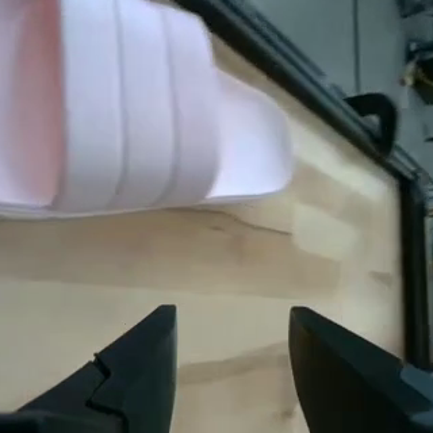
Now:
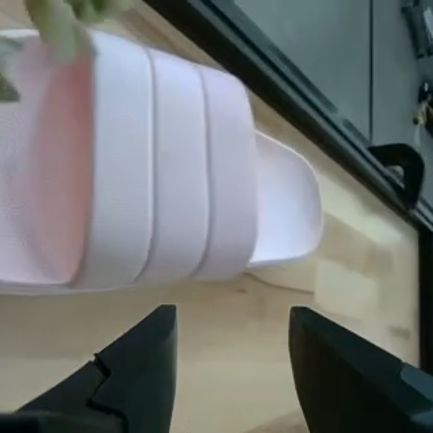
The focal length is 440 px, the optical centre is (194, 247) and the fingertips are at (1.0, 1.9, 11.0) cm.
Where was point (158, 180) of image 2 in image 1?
[125, 112]
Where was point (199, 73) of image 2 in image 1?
[160, 11]
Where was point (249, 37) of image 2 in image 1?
out of view
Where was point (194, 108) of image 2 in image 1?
[155, 42]
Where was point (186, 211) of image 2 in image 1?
[152, 142]
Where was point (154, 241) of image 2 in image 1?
[125, 169]
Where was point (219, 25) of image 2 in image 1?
out of view
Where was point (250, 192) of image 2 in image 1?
[212, 125]
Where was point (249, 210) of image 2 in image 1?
[211, 142]
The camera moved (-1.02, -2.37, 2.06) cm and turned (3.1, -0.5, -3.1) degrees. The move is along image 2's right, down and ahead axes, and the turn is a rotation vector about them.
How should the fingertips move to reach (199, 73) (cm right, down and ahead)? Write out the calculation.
Match in image 1: (160, 11)
Lens distortion: small
Corrected for the turn = (160, 11) rotated by (-3.1, 0.5, 3.1) degrees = (177, 40)
Disparity in y = 40 - 73 = -33 px
Pixels from centre = 40 - 247 = -207 px
Depth = (focal length * move down - pixels from centre * move ahead) / disparity = (440 * (-2.37) - (-207) * 2.06) / (-33) = (-1042.8 - (-426.42)) / (-33) = -616.38 / (-33) = 18.7 cm
Right of the camera = (x - centre x) * depth / focal length = (199 - 194) * 18.7 / 440 = 0.2 cm
Down from the camera = (y - centre y) * depth / focal length = (73 - 247) * 18.7 / 440 = -7.4 cm
Offset = (right, down, depth) - fingertips = (0.2, -7.4, 18.7) - (1.0, 1.9, 11.0) = (-0.8, -9.3, 7.7) cm
Between the fingers? no
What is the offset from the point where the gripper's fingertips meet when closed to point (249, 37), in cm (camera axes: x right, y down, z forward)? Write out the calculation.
Match in image 1: out of view, so can't triangulate
Depth by eye ≈ 28.2 cm
Right of the camera ≈ 3.6 cm
Down from the camera ≈ -13.6 cm
Offset = (right, down, depth) - fingertips = (3.6, -13.6, 28.2) - (1.0, 1.9, 11.0) = (2.6, -15.5, 17.2) cm
Between the fingers? no
